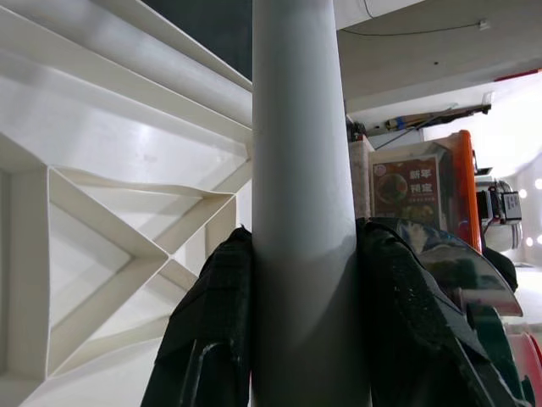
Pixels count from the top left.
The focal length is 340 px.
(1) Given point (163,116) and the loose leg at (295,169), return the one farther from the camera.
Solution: point (163,116)
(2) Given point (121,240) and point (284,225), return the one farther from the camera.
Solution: point (121,240)
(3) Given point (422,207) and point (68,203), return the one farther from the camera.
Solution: point (422,207)
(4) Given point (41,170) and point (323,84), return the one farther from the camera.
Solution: point (41,170)
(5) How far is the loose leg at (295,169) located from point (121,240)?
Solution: 17.6 cm
